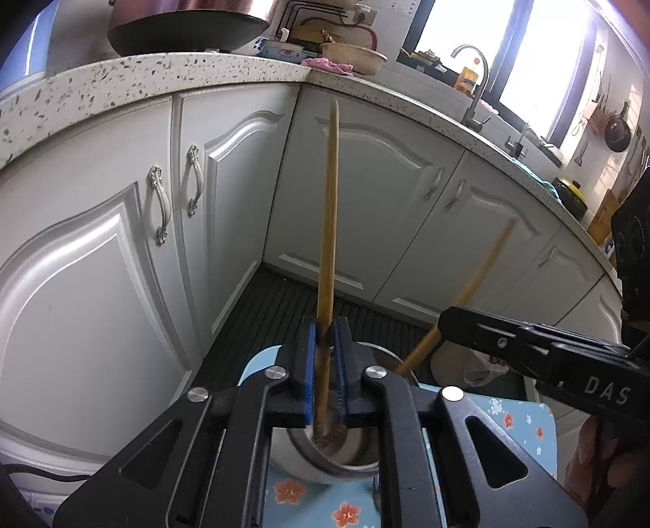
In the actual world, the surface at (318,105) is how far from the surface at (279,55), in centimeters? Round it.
30
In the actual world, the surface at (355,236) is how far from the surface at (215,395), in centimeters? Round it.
74
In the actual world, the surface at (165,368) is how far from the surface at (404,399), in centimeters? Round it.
49
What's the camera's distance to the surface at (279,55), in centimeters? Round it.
59
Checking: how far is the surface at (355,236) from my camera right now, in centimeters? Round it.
79
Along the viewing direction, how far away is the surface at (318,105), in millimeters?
547
